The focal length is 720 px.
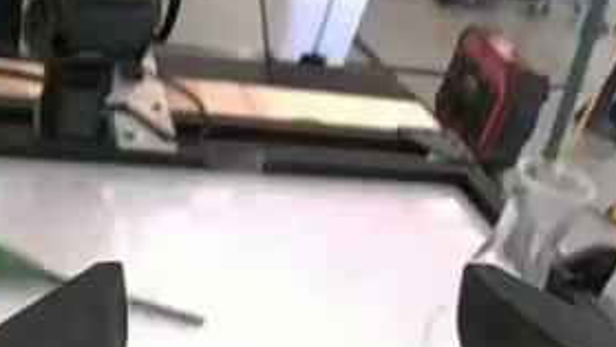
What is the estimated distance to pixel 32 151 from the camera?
53.1cm

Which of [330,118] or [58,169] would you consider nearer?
[58,169]

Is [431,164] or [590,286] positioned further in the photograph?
[431,164]

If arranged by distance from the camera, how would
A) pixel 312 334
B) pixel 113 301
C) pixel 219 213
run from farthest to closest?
pixel 219 213 > pixel 312 334 > pixel 113 301

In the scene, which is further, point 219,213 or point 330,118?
point 330,118

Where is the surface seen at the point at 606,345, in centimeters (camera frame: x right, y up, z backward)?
(3.2, -1.9, -8.1)

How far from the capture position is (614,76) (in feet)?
10.523

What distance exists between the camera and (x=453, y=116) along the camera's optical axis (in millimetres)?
2841

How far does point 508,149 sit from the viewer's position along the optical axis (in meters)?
2.632

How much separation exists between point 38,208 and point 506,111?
2.240m

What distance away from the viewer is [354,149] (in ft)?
2.257

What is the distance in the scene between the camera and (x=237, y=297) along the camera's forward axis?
0.479 metres

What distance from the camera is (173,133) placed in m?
0.598

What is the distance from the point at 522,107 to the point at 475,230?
6.613 feet

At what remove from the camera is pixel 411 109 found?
0.800 meters

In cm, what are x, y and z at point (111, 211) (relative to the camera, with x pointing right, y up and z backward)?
(-14.6, -2.8, -51.4)

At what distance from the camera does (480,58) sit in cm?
273.2

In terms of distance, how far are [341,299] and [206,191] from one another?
0.470 feet

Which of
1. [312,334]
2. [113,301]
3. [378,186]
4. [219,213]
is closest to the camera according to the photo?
[113,301]

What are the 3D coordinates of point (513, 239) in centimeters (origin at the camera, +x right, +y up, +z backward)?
(12.0, -4.0, -43.8)

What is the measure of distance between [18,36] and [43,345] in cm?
87.2

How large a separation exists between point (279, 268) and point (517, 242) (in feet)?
0.555

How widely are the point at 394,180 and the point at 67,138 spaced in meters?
0.298
